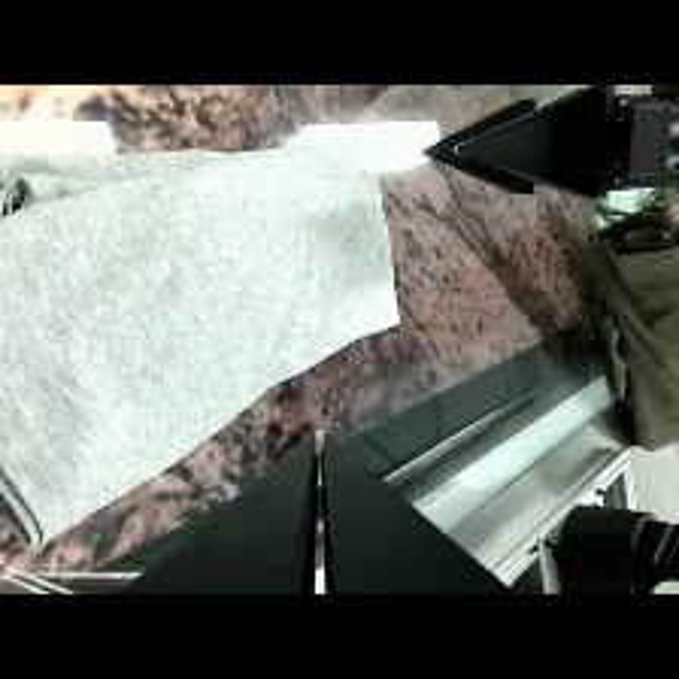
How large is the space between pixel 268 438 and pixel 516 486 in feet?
1.084

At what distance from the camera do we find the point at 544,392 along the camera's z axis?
0.750 meters

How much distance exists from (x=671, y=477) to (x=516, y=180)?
0.747 meters

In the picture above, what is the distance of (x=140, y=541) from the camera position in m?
0.402

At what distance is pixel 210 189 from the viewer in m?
0.433

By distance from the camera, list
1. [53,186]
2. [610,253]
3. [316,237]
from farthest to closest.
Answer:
[610,253] → [316,237] → [53,186]

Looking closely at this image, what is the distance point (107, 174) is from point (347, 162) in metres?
0.195

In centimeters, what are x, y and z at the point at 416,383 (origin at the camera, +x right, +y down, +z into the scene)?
(8.1, 2.6, 59.1)

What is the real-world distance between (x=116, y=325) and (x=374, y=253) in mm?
226

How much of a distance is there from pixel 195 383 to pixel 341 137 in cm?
21.6

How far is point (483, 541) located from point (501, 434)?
0.100 meters

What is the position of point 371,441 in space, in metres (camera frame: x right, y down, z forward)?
(0.041, 0.068, 0.549)

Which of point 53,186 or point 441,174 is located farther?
point 441,174

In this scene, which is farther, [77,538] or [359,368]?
[359,368]

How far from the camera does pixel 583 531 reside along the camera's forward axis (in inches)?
28.05

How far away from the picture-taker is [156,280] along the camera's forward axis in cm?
40.6

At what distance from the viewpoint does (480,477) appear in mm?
656

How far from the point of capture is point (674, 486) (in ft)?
3.376

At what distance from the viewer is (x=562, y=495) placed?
760mm

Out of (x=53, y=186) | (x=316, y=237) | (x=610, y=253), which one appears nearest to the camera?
(x=53, y=186)

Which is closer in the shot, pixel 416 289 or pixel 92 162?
pixel 92 162

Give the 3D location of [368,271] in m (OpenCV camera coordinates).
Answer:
(0.038, -0.059, 0.540)

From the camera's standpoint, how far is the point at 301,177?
19.19 inches
